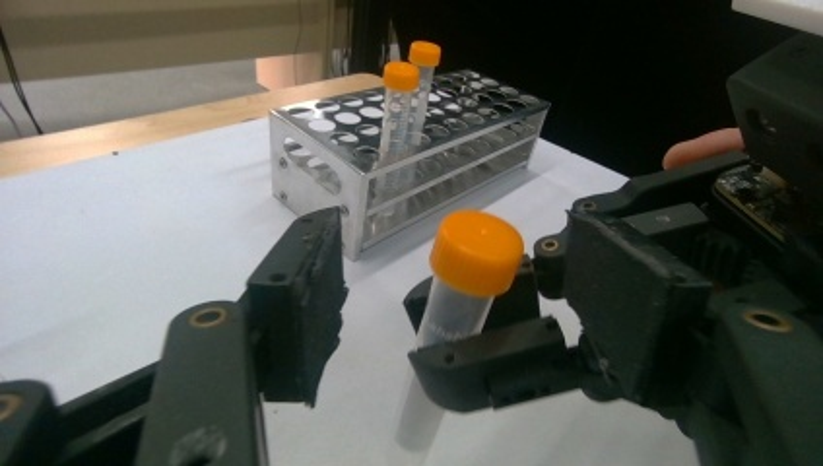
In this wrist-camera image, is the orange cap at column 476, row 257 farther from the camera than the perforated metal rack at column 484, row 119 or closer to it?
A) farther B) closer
B)
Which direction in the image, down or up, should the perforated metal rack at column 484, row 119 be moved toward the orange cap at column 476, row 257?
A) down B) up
A)
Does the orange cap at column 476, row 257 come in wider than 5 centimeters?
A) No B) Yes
A)
